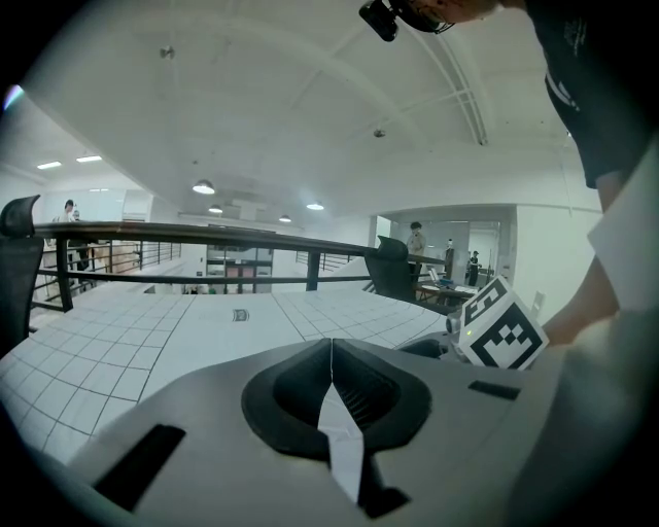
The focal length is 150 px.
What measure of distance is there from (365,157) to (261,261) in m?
6.510

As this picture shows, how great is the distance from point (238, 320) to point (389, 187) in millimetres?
4225

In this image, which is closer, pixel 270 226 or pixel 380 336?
pixel 380 336

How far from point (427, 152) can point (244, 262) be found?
804.3 cm

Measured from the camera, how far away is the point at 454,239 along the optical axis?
385.5cm

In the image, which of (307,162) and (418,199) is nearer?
(418,199)

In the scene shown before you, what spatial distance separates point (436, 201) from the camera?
2822 millimetres

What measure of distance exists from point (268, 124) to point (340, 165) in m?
2.166

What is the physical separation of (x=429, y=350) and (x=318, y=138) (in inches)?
159.32

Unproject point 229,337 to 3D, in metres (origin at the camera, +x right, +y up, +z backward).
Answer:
(-0.224, -0.168, -0.290)

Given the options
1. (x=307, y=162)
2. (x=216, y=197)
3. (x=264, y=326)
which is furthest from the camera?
(x=216, y=197)

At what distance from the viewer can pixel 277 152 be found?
11.127 ft

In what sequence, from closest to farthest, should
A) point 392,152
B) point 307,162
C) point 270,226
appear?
1. point 392,152
2. point 307,162
3. point 270,226

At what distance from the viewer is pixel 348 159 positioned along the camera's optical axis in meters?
3.649

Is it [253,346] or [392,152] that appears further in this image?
[392,152]

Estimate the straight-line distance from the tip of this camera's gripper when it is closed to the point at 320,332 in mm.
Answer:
296

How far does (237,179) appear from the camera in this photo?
4.378 meters

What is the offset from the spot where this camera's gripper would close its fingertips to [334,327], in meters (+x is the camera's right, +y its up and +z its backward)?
(0.003, -0.129, -0.300)

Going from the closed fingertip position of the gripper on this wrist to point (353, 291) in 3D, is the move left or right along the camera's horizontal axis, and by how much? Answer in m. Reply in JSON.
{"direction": "right", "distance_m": 0.124}

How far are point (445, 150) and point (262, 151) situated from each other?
4.298 metres

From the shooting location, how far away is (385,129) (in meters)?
2.475

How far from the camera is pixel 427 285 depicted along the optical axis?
129.3cm

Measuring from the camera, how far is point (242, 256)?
6887 millimetres

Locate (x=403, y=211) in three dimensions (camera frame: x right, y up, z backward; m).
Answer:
(1.798, 1.243, -3.516)

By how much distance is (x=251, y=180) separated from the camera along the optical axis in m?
4.570

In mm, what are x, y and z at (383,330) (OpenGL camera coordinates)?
(152, -197, -408)

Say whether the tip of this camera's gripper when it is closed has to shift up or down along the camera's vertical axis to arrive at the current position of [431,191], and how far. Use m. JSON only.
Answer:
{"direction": "up", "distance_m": 1.576}
